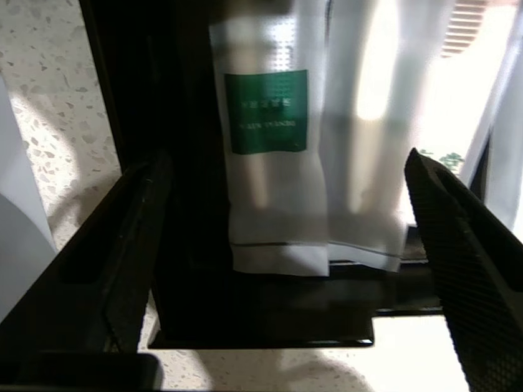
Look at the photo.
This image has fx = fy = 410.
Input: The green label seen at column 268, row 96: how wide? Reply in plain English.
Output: Approximately 0.028 m.
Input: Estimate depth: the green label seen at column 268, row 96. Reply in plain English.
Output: The green label seen at column 268, row 96 sits about 0.140 m away.
